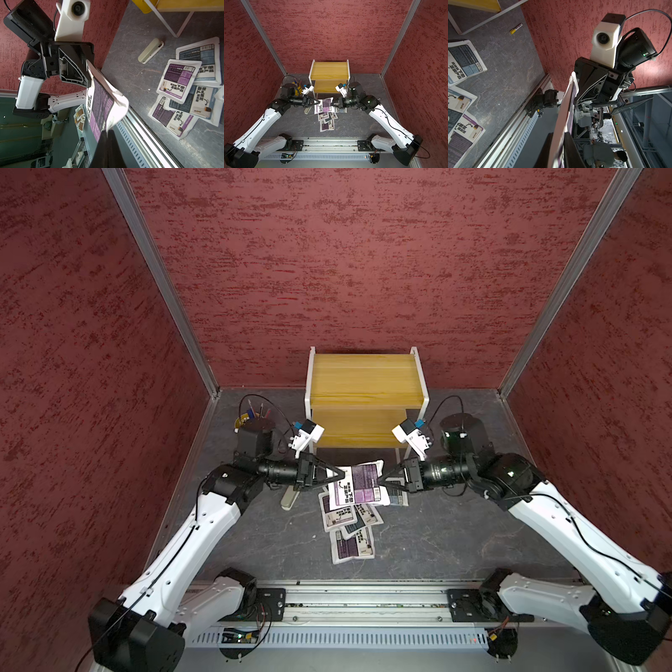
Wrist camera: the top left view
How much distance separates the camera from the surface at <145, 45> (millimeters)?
Approx. 446 millimeters.
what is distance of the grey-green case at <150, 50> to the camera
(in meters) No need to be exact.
Approx. 0.38 meters.
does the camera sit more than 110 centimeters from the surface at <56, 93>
No.
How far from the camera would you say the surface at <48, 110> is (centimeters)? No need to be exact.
Approx. 40 centimeters.
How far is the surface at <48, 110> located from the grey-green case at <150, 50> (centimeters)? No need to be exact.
Approx. 49 centimeters.
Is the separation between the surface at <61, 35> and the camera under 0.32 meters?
Yes.
